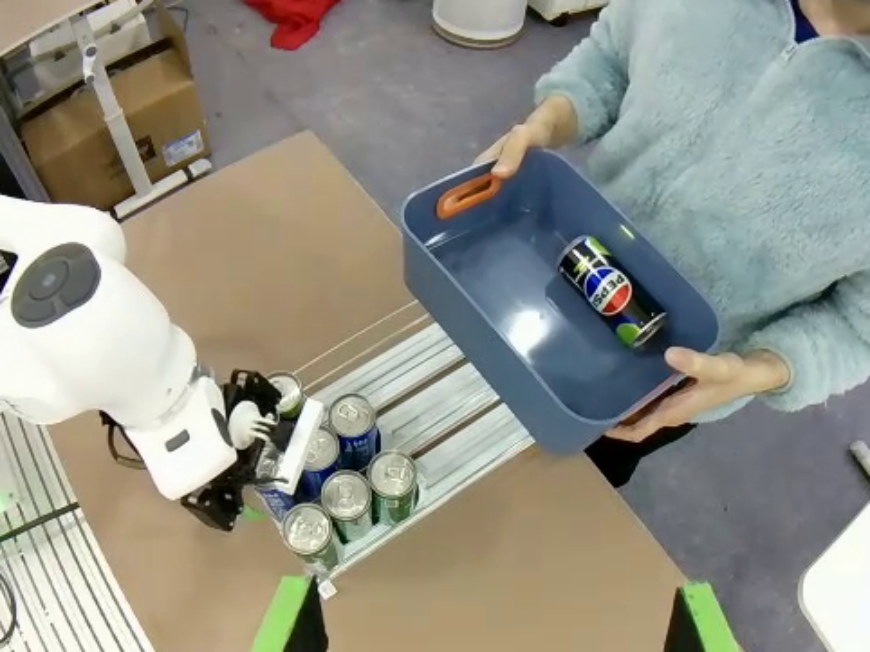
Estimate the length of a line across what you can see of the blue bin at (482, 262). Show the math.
Physical size ≈ 30.9 cm
Opposite edges: (457, 174), (645, 400)
Apparent size = √((645 - 457)² + (400 - 174)²) = 294 px
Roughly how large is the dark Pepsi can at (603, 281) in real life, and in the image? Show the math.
Physical size ≈ 13.0 cm
Opposite edges: (571, 246), (651, 335)
Apparent size = √((651 - 571)² + (335 - 246)²) = 120 px
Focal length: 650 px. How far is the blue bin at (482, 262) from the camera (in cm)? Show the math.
Distance = focal length × physical size / apparent size = 650 × 30.9 / 294 = 68.3 cm
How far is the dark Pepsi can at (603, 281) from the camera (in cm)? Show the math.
Distance = focal length × physical size / apparent size = 650 × 13.0 / 120 = 70.4 cm
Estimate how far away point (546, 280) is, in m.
0.74
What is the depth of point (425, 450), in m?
0.82
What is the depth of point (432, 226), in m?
0.67
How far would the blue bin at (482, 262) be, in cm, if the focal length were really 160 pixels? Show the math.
Distance = focal length × physical size / apparent size = 160 × 30.9 / 294 = 16.8 cm
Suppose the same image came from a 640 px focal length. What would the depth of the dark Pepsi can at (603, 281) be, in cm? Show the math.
Distance = focal length × physical size / apparent size = 640 × 13.0 / 120 = 69.3 cm
